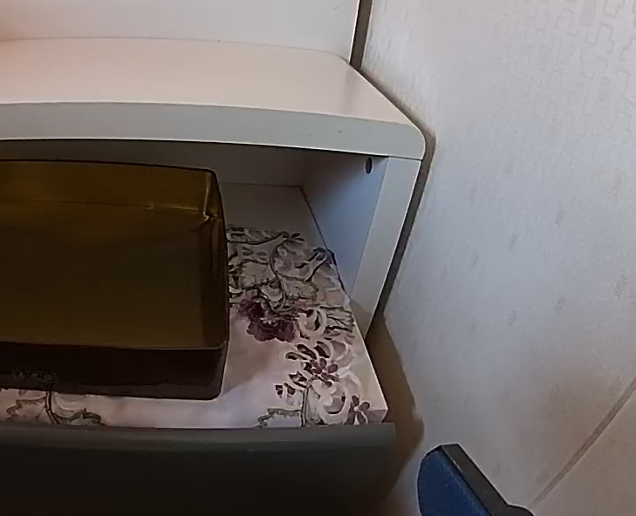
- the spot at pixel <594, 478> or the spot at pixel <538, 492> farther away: the spot at pixel <538, 492>
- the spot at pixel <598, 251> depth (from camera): 27.9 centimeters
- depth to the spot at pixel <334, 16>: 60.5 centimeters
